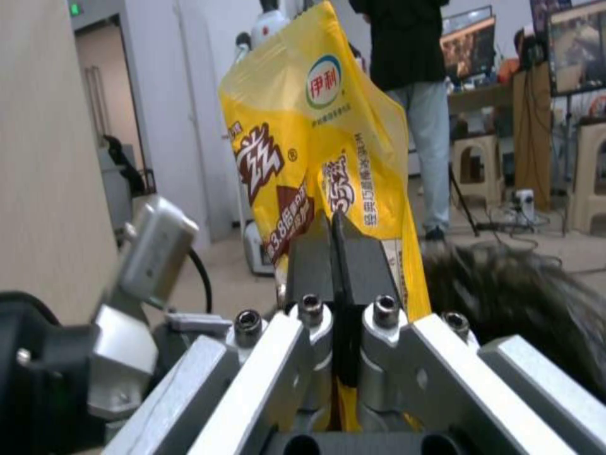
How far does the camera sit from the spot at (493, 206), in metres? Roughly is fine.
2.16 metres.
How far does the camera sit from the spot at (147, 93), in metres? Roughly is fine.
2.27 metres.
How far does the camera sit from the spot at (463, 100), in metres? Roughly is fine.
2.46 metres.
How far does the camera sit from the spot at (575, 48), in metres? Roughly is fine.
1.54 metres.
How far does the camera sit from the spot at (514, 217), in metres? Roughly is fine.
1.85 metres.
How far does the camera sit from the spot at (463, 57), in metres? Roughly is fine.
2.48 metres.
